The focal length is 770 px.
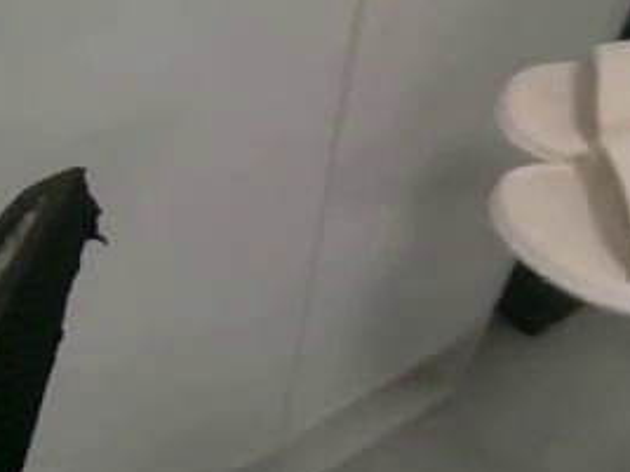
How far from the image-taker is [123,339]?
0.358 m

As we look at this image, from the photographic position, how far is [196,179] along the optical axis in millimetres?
323

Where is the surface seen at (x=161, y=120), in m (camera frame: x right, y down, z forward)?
(-0.059, -0.044, 0.290)

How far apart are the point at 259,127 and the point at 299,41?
1.62 inches

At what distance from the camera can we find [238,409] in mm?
489

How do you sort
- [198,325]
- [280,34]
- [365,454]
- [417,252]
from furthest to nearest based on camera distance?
[365,454] > [417,252] > [198,325] > [280,34]

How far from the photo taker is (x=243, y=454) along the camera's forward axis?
535 mm

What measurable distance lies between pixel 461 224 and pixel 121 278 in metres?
0.280

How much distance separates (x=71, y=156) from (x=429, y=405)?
0.657m

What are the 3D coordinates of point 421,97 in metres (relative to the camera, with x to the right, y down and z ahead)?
(0.055, -0.073, 0.400)

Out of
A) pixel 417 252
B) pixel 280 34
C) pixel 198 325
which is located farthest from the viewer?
pixel 417 252

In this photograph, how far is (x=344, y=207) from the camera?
16.45 inches

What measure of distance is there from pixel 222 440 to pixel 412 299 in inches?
6.72

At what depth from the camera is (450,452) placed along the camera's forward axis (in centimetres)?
82.4

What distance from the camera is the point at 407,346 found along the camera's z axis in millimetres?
622

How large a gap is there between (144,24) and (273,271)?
0.180 metres

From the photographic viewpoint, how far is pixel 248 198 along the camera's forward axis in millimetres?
355

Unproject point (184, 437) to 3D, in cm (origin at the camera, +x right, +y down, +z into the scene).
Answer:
(-7.9, 12.1, 46.1)

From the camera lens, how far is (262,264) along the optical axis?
1.305 feet

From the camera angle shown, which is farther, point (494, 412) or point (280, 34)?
point (494, 412)

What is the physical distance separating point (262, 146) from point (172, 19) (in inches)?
3.39

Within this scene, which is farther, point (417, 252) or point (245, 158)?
point (417, 252)
